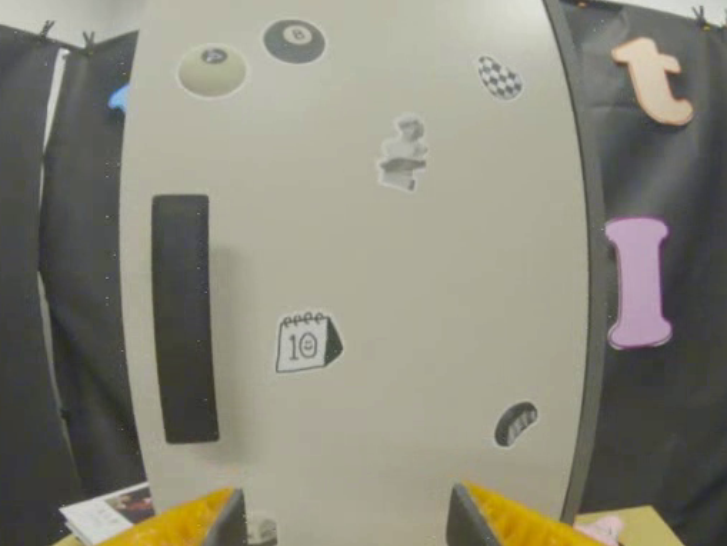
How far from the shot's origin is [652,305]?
0.83m

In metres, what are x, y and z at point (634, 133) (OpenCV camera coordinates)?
(0.604, -0.367, 0.846)

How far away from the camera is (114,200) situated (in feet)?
3.08

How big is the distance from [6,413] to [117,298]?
426 mm

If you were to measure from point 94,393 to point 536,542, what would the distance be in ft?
3.57

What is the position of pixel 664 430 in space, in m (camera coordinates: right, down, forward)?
(0.692, 0.385, 0.811)

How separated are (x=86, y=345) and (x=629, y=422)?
125.4cm

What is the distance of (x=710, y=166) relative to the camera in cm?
79.6

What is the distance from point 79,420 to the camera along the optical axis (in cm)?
92.0

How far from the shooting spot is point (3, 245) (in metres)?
0.81

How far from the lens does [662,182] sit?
2.722 feet

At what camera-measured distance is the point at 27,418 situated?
0.81 metres

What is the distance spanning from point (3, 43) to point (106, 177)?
1.907ft

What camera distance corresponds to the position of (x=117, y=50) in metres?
0.98
